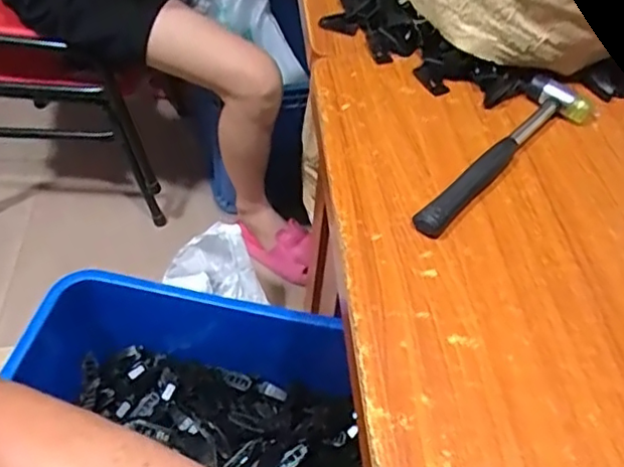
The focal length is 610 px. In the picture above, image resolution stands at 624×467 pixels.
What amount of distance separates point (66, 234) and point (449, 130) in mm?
882

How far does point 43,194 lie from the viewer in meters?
1.28

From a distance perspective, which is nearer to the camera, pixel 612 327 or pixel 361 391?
pixel 361 391

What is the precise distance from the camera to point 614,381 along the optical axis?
398 millimetres

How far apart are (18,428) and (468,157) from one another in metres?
0.40

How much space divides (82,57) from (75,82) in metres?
0.06

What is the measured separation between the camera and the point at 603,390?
15.51 inches

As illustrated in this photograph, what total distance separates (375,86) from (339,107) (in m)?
0.05

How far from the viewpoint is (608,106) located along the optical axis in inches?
23.70

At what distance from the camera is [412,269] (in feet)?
1.48

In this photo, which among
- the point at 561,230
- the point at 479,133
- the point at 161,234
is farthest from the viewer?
the point at 161,234

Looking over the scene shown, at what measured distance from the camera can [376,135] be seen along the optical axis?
551 millimetres

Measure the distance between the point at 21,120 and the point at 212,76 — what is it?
38.5 centimetres

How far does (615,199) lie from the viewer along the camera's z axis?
51.7 cm

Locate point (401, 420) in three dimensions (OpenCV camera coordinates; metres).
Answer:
(0.053, 0.112, 0.368)

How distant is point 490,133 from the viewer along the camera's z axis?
0.56m

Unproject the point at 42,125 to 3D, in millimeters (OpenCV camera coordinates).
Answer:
(-485, -195, 1105)

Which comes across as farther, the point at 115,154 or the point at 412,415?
the point at 115,154

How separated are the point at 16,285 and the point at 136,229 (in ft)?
0.79

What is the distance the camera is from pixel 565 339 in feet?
1.37

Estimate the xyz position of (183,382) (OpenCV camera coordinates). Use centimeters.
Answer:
(-17.1, 19.9, 81.7)

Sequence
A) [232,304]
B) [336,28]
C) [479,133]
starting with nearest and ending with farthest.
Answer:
[479,133], [336,28], [232,304]

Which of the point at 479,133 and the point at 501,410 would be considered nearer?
the point at 501,410
